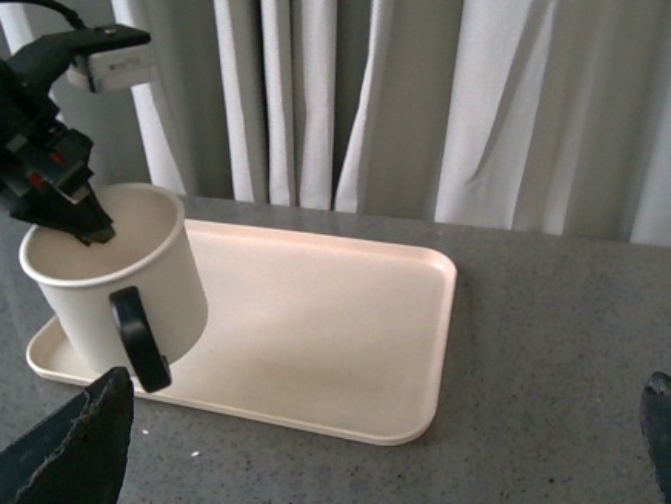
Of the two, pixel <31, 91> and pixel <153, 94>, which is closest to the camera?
pixel <31, 91>

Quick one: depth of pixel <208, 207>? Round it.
67 cm

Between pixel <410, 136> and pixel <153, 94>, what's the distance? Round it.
26 cm

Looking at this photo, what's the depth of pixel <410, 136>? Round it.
61 cm

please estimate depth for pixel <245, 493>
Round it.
36 cm

